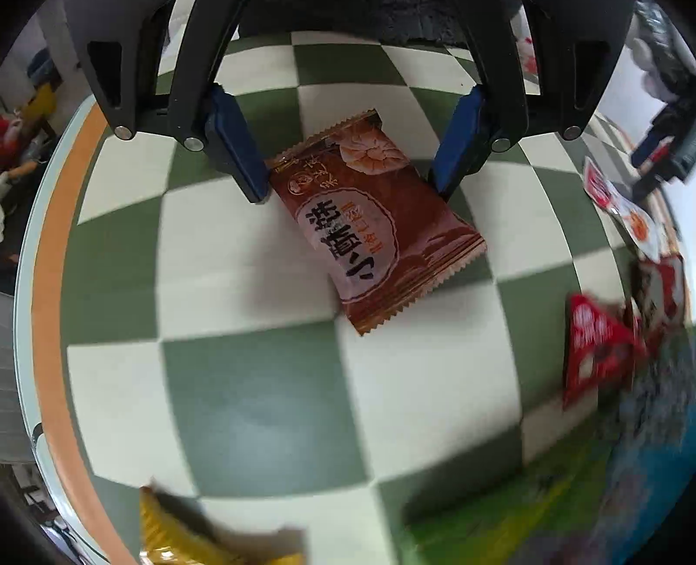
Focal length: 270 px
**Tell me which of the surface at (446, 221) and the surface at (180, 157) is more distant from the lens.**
the surface at (180, 157)

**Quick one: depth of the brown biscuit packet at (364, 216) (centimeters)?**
10.5 centimeters

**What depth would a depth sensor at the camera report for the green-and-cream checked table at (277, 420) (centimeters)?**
9.2 centimeters

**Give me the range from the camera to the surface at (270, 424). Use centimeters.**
9.2 centimeters

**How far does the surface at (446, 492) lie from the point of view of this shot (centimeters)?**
8.7 centimeters

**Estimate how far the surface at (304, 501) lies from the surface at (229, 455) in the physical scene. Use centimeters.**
3.7 centimeters

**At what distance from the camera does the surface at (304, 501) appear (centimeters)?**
8.1 centimeters

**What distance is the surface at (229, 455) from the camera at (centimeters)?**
8.4 centimeters

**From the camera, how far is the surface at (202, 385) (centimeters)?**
9.3 centimeters

